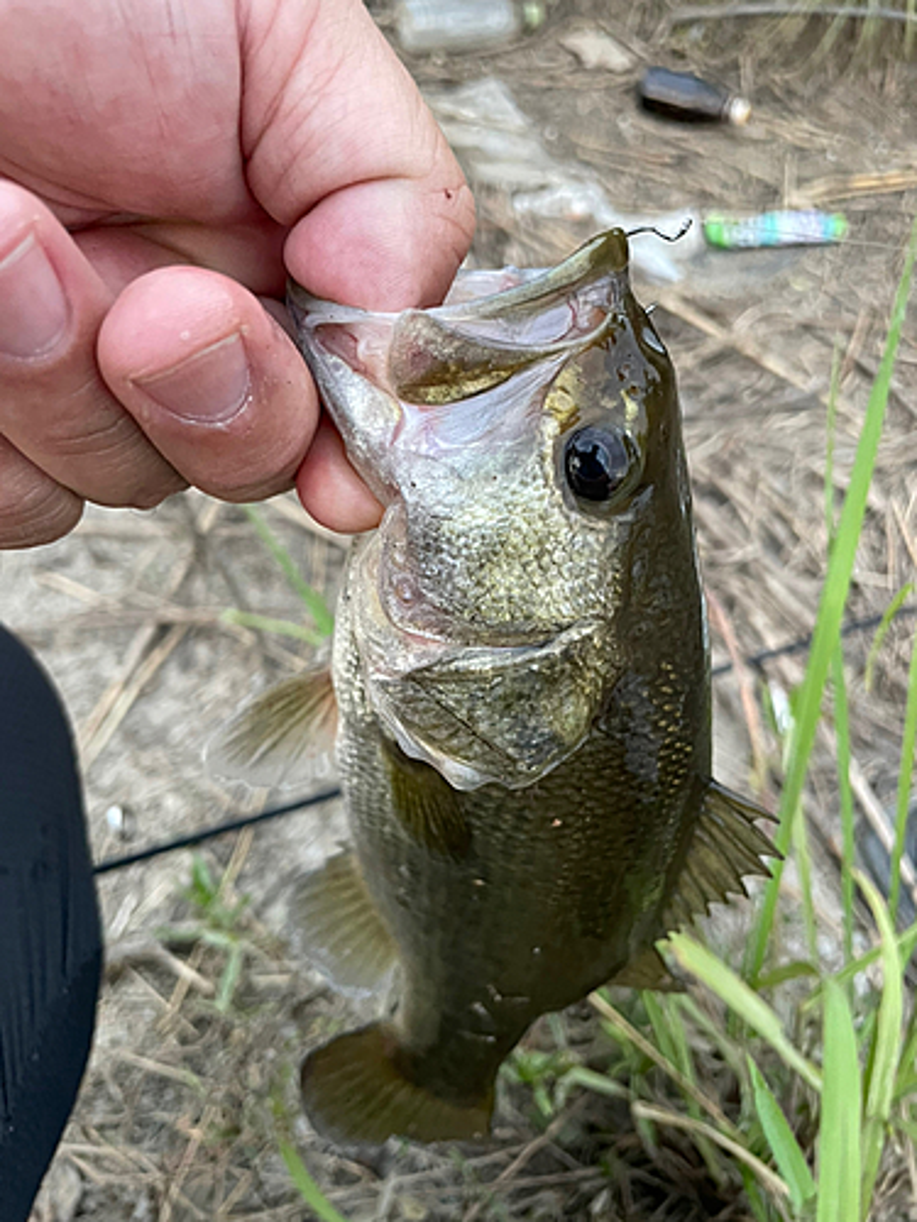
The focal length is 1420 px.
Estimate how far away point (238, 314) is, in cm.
26.0
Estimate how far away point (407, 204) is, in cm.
29.5
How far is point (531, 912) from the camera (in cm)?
31.7
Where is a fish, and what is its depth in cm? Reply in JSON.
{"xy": [500, 685], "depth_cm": 29.0}
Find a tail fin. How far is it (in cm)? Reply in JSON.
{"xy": [380, 1096], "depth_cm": 35.3}
